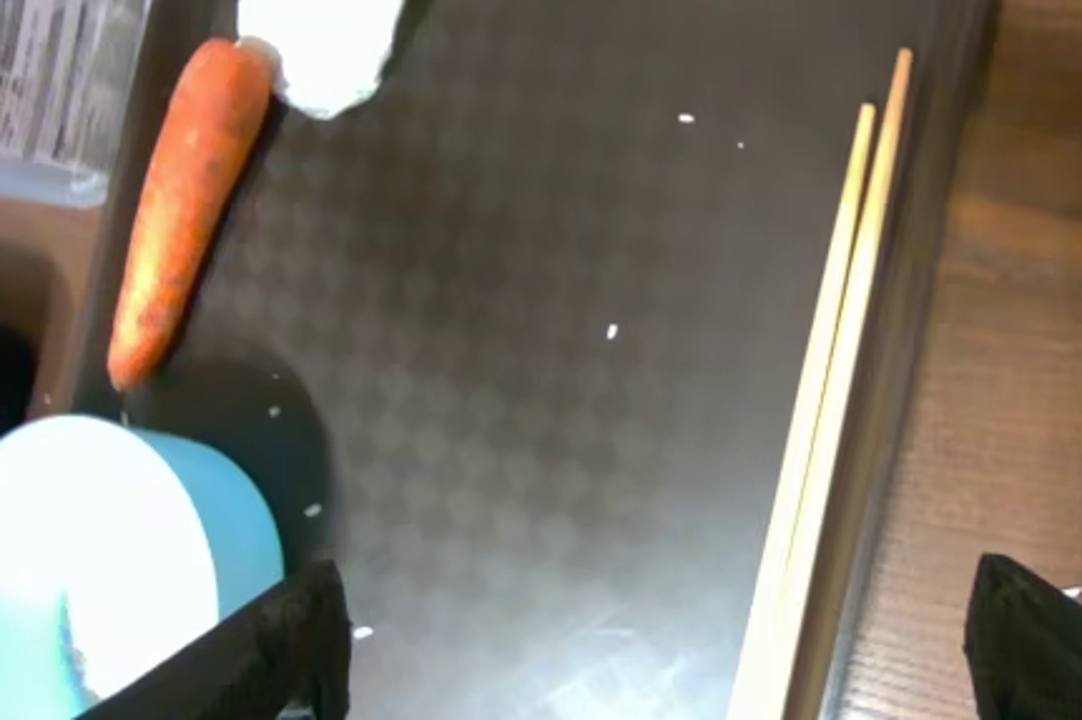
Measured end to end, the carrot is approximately 13 cm.
